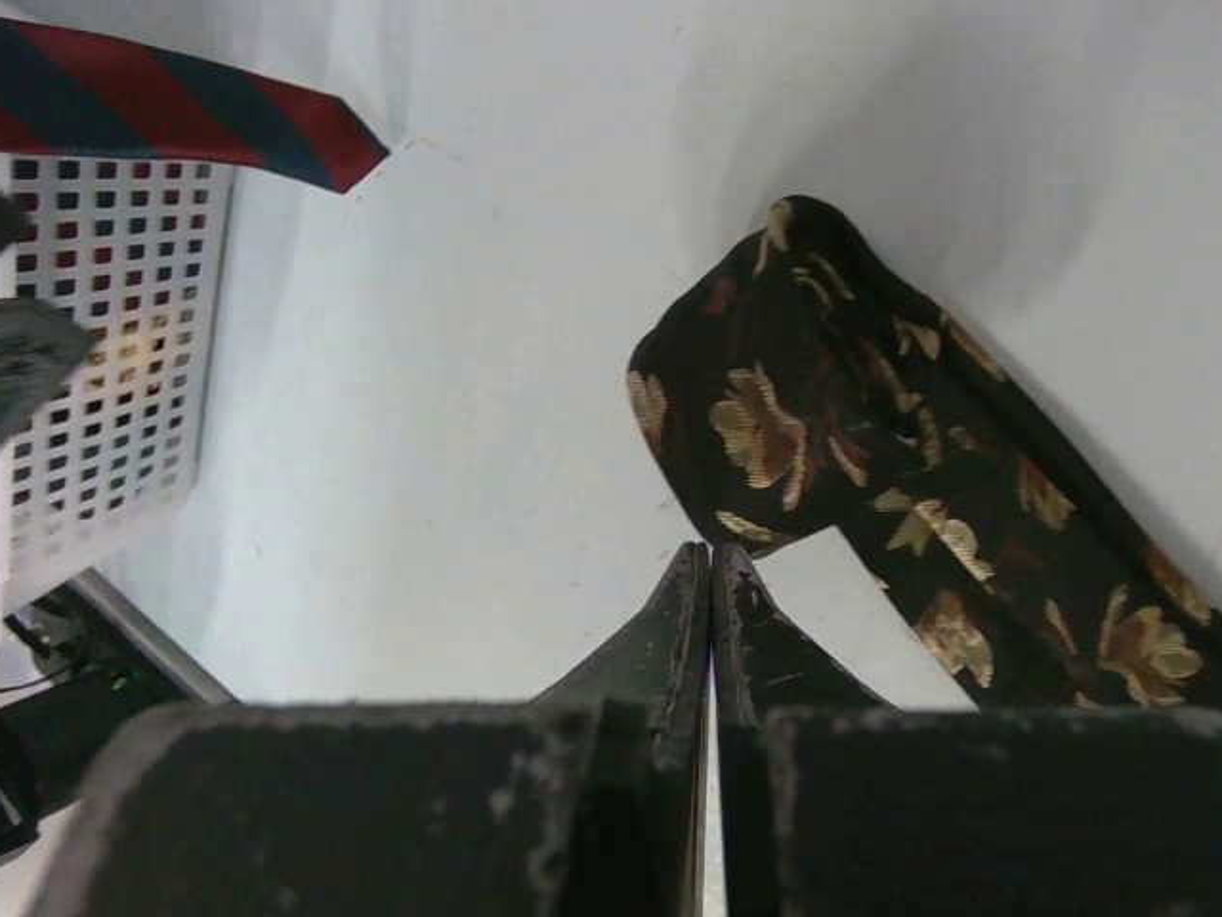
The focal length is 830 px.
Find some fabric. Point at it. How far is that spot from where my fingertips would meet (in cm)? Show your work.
Where the fingertips would meet: pixel (709, 559), depth ≈ 14.9 cm
Fabric: pixel (62, 90), depth ≈ 23.4 cm
Forward = object depth - fingertip depth = 23.4 - 14.9 = 8.5 cm
Right of the fingertips ≈ -18.7 cm
Down from the fingertips ≈ -12.4 cm
Distance = √(forward² + right² + down²) = √(8.5² + (-18.7)² + (-12.4)²) = 24.0 cm
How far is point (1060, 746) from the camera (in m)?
0.033
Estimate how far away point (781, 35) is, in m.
0.232
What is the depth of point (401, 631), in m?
0.359
